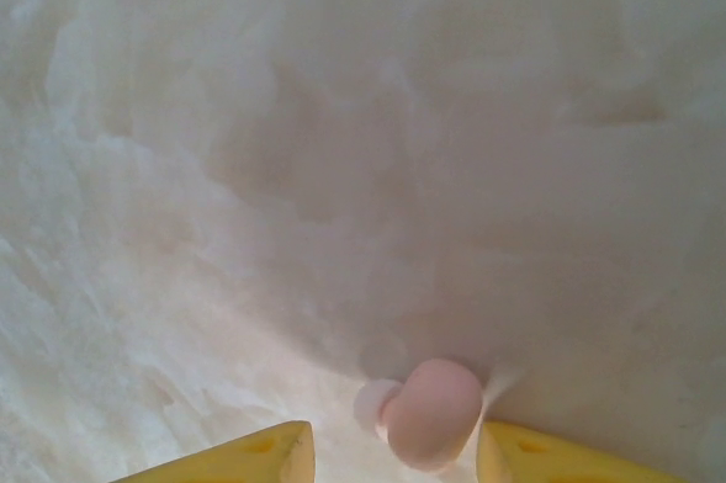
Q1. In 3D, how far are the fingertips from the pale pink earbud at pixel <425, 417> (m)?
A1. 0.012 m

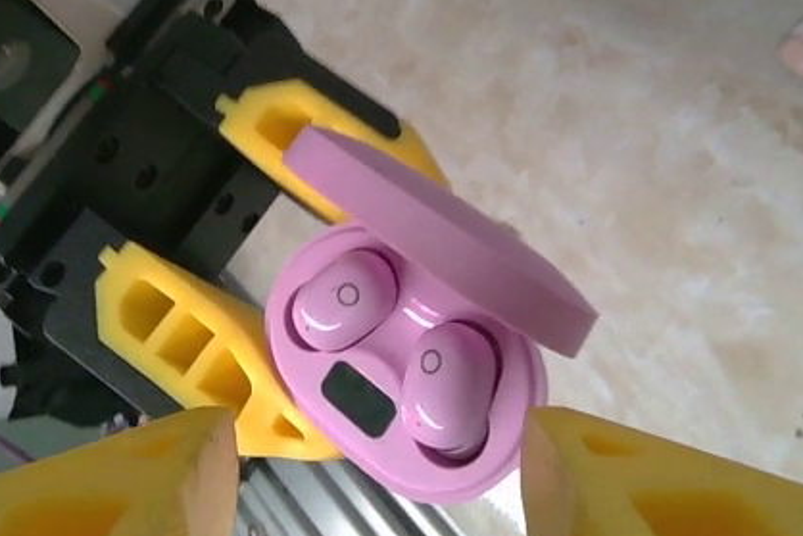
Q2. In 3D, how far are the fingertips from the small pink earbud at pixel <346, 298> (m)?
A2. 0.047 m

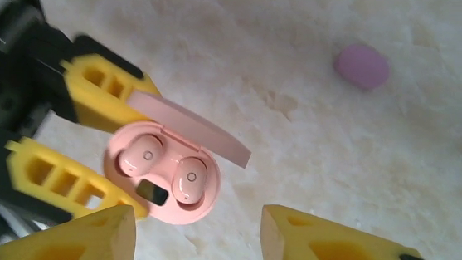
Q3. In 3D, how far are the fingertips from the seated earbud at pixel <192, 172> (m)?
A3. 0.060 m

